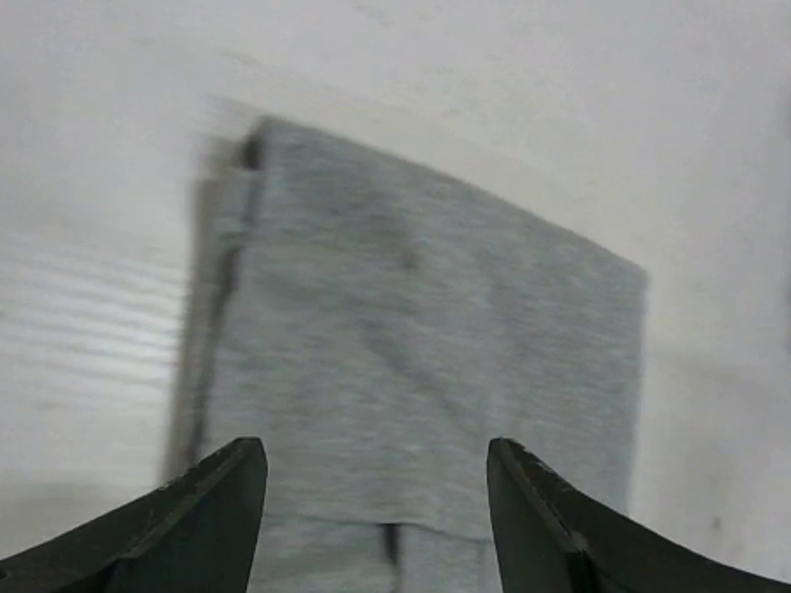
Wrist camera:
**Question:** How far is the grey fabric located at 400,319 from my fingertips in centimetres? Digits only.
**Answer:** 9.2

